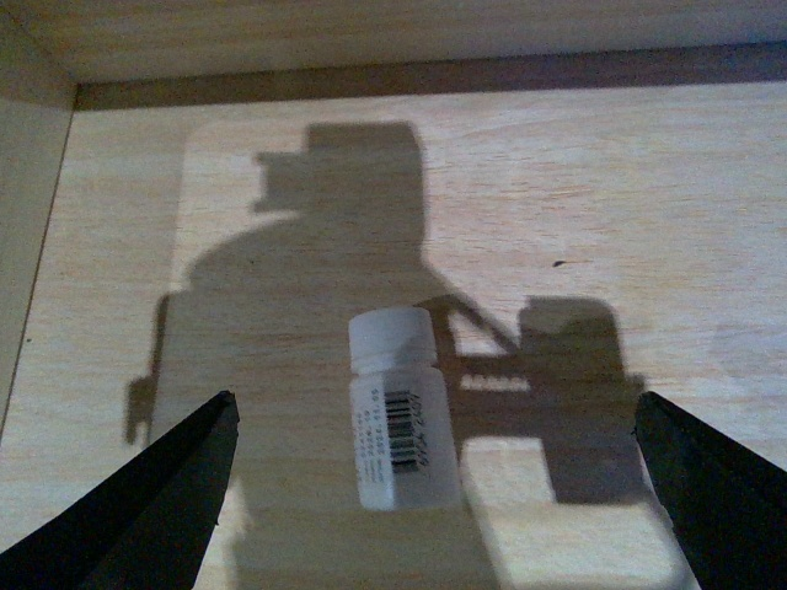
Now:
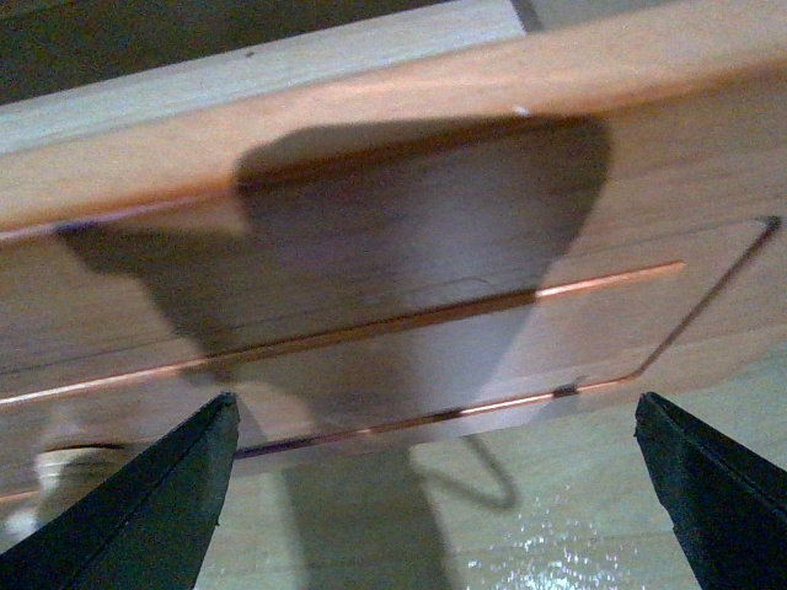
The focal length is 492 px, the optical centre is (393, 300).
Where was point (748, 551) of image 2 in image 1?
on the gripper
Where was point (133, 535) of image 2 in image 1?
on the gripper
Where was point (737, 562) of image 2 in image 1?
on the gripper
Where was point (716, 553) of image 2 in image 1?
on the gripper
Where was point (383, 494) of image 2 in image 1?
hidden
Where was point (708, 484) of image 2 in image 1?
on the gripper
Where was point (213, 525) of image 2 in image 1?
on the gripper
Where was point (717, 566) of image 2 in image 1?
on the gripper
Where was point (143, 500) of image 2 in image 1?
on the gripper
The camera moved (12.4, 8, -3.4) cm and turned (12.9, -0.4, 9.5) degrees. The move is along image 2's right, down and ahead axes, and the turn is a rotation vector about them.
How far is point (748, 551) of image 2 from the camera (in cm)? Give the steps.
Match in image 1: it moves with the camera, so can't triangulate
Estimated depth ≈ 7.4 cm
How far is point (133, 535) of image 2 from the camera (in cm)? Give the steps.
Match in image 1: it moves with the camera, so can't triangulate
Estimated depth ≈ 6.8 cm
